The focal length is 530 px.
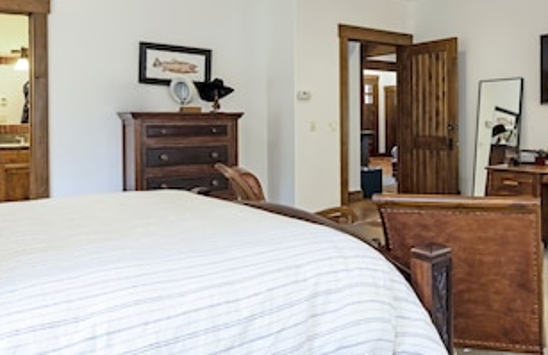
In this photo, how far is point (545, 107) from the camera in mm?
4745

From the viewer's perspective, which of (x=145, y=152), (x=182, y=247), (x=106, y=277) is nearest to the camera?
(x=106, y=277)

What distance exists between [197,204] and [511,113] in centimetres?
385

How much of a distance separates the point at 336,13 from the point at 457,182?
7.41 feet

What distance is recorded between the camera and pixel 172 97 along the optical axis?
532 centimetres

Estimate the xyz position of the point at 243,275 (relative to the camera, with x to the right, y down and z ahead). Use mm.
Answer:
(-64, 244, 1416)

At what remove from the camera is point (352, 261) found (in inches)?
61.0

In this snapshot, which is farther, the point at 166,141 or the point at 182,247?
the point at 166,141

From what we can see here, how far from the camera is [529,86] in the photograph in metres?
4.90

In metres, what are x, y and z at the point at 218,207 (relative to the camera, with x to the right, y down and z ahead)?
(-0.21, 0.12, 2.32)

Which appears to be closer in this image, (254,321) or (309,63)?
(254,321)

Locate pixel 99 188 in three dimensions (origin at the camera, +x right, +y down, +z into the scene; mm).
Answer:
(-1474, 72, 5156)

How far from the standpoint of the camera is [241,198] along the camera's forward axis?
3166 millimetres

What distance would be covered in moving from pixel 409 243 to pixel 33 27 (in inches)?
159

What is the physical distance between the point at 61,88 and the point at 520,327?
4247 mm

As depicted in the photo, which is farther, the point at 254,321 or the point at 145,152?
the point at 145,152

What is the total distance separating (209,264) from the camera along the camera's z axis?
1.44 metres

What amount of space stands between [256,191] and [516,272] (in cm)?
154

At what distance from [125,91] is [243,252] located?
4.01m

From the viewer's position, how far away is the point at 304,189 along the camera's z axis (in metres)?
5.49

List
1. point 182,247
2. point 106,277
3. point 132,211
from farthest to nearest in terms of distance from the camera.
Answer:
point 132,211 → point 182,247 → point 106,277

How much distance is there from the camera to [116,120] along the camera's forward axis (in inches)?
204

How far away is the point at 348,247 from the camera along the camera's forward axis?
160 cm
